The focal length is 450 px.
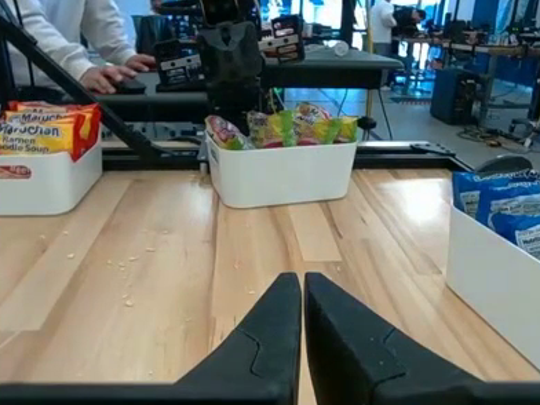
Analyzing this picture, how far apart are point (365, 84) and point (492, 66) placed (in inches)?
152.06

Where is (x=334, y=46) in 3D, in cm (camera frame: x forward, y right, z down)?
(112.1, 16.0, -39.0)

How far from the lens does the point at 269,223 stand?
0.551m

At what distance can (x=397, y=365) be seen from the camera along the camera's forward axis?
0.062m

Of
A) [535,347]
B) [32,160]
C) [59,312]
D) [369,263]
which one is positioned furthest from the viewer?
[32,160]

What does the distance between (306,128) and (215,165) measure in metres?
0.131

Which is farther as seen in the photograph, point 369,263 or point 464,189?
point 369,263

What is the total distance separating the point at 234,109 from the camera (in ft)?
2.253

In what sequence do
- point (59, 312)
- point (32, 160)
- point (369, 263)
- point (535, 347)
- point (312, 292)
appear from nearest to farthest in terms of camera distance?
1. point (312, 292)
2. point (535, 347)
3. point (59, 312)
4. point (369, 263)
5. point (32, 160)

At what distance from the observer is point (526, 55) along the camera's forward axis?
3883 mm

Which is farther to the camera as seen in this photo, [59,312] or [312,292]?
[59,312]

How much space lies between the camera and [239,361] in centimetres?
6.2

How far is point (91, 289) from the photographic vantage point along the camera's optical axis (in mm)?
410

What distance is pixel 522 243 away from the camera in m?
0.335

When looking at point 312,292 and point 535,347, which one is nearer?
point 312,292

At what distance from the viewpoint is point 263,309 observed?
0.081 m

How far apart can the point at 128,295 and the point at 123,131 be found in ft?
1.269

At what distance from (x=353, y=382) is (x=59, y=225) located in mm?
541

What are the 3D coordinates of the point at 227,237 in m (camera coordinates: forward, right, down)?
(0.513, -0.049, 0.041)

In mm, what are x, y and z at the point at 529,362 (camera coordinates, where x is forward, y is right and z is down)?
(334, 196, 121)

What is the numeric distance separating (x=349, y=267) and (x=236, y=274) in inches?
4.56

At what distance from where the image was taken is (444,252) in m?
0.492

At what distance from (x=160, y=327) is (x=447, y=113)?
471.7 cm
